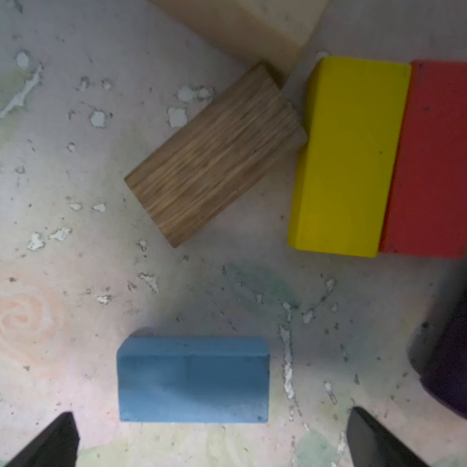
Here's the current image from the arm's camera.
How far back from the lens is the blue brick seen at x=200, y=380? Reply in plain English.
The blue brick seen at x=200, y=380 sits about 11.3 cm away.

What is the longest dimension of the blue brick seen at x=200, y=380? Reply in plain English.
Looks like 5.9 cm.

